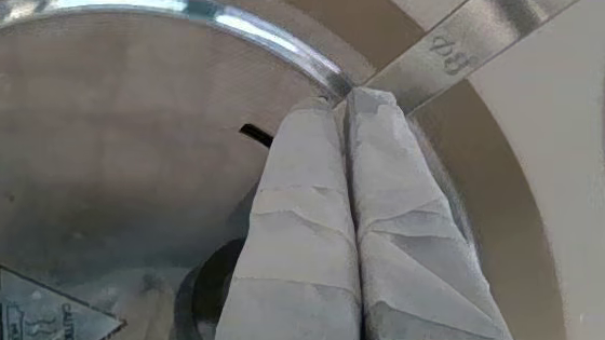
Point [31, 282] has a depth from the camera of 22.1 cm.
A straight line from the lid at pixel [15, 191] to point [129, 315] would be 5.5 cm long.
Straight-line distance, point [182, 157] to point [85, 327]: 6.6 cm.
Looking through the camera, point [85, 327] is about 22.2 cm away.
The z-distance from the camera to point [213, 228] is 24.5 cm.
Depth comparison of point [237, 2] and point [129, 315]: the farther is point [237, 2].
In the real scene, point [213, 228] and point [31, 282] are separated by 6.2 cm, point to point.
